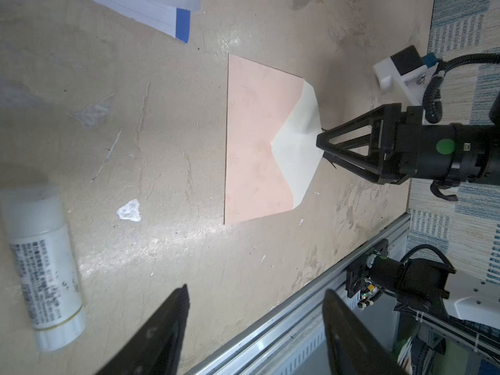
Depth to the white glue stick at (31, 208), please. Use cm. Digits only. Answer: 11.6
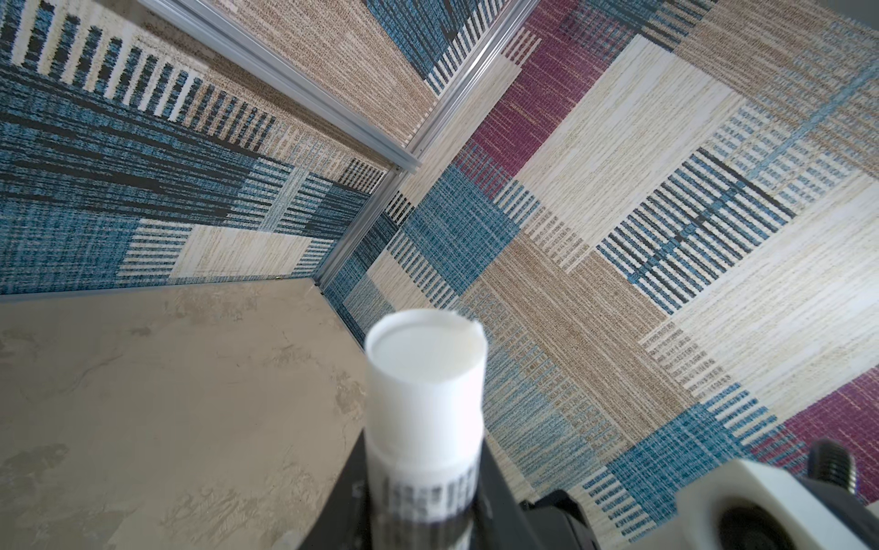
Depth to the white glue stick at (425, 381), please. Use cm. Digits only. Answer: 5.2
